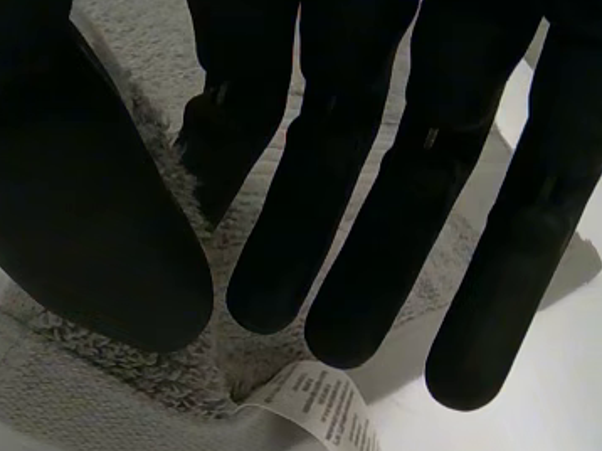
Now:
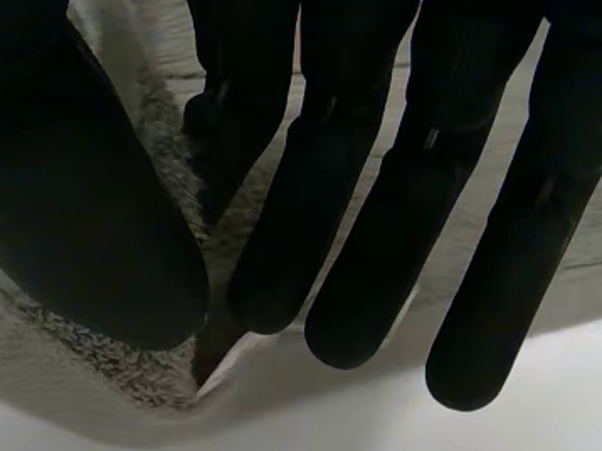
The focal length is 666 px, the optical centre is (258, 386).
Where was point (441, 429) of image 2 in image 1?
out of view
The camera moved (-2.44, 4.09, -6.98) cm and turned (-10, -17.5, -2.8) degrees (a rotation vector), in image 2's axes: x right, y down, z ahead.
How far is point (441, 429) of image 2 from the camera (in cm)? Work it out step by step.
Same point in image 1: out of view, so can't triangulate
Estimated depth ≈ 21.4 cm
